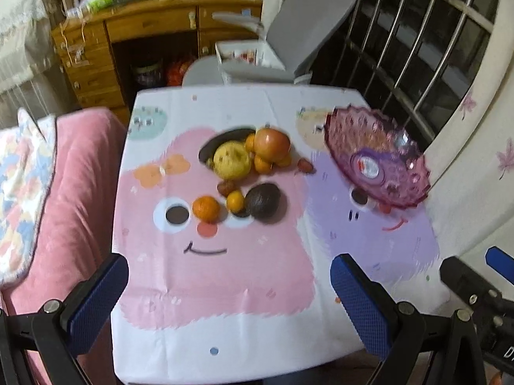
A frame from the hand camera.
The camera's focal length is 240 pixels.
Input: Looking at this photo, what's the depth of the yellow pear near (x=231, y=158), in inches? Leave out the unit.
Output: 15.8
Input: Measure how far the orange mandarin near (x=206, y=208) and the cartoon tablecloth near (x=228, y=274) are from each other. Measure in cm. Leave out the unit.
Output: 11.2
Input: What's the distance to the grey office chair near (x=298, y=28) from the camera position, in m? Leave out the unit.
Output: 0.723
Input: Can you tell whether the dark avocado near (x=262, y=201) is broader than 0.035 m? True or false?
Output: true
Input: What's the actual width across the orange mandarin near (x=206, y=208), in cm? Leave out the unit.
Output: 4.8
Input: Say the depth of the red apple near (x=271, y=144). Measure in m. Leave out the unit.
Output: 0.402
